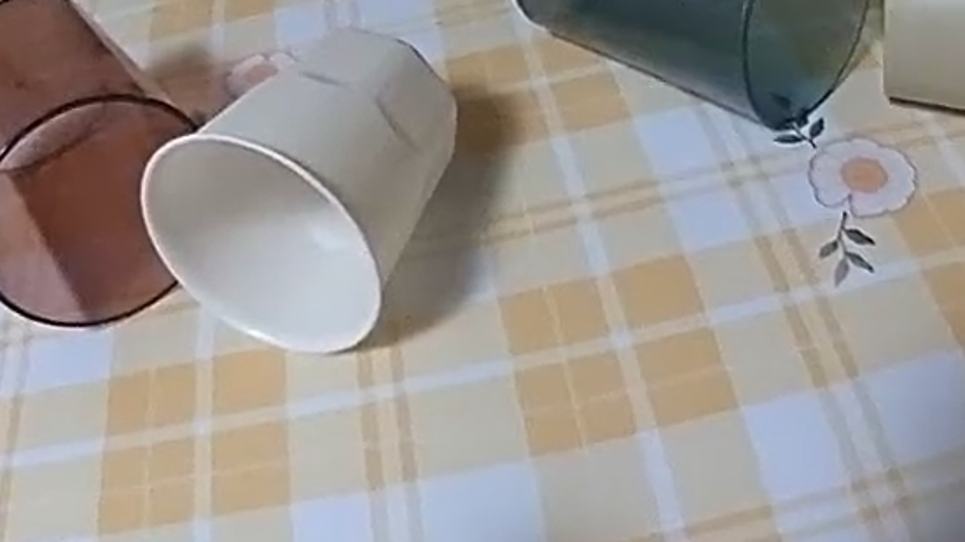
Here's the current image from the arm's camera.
Query: Is the white cup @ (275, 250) less than 0.022 meters in width? Yes or no?
Result: No
Query: For horizontal centring in the photo, must the white cup travel left or right?
Result: Right
